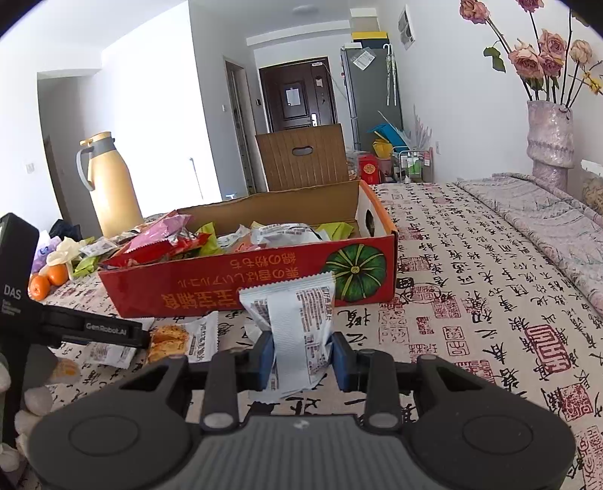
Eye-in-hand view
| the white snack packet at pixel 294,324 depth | 0.12 meters |
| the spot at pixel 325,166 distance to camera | 1.17 meters |
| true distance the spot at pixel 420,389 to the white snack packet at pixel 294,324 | 0.06 meters |
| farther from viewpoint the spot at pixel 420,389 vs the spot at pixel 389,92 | the spot at pixel 389,92 |
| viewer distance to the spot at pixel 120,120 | 2.37 meters |
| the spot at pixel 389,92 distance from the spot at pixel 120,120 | 3.01 meters |
